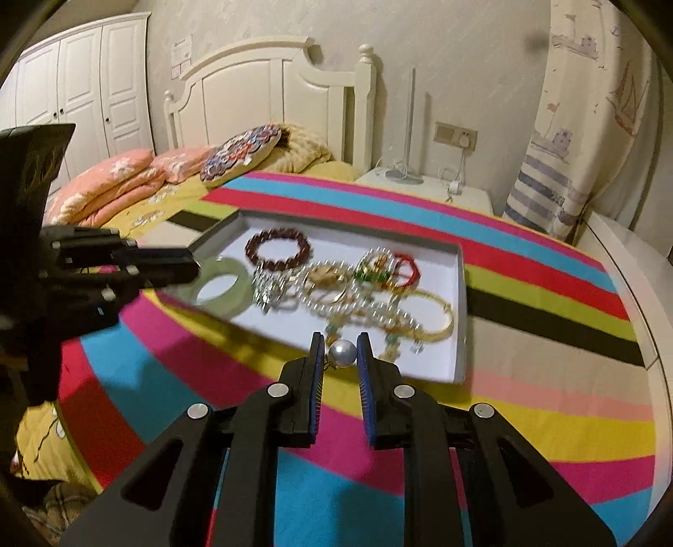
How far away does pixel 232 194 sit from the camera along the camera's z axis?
1.520ft

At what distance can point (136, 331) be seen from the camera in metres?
0.206

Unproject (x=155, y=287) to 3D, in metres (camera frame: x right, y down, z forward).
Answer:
(-0.116, 0.005, 0.135)

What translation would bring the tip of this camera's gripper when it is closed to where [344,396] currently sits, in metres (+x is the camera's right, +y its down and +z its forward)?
(0.003, 0.047, 0.043)

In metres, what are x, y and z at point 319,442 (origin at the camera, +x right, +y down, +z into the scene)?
(-0.012, 0.107, 0.146)

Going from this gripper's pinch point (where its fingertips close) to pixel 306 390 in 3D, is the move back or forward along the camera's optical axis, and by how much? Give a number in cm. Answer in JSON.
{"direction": "back", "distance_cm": 4.8}

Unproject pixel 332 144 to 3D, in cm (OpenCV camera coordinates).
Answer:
(-2.8, -61.5, 108.1)

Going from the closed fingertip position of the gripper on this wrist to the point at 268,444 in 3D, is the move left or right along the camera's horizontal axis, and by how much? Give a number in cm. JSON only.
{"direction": "left", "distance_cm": 1.9}

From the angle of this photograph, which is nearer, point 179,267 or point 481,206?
point 179,267

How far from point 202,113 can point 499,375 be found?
1858 millimetres

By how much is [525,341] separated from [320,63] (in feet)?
4.188

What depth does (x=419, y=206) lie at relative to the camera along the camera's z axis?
0.414 m

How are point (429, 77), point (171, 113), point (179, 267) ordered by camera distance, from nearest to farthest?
point (179, 267)
point (429, 77)
point (171, 113)

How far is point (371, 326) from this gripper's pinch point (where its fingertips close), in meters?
0.092

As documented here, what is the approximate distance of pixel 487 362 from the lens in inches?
7.37

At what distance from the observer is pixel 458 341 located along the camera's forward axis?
0.594 feet

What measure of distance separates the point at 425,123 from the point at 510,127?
361 millimetres

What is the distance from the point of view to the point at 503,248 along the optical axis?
1.064 ft

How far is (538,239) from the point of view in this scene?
0.352 metres

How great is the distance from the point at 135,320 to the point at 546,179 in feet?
3.087

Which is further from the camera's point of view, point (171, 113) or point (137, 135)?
point (137, 135)

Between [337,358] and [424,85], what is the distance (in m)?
1.106

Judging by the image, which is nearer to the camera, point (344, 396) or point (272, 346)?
point (344, 396)

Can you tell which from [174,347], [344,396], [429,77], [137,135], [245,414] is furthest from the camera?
[137,135]

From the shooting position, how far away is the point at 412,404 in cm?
7.1

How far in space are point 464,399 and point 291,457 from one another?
0.429ft

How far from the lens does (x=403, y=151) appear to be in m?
1.008
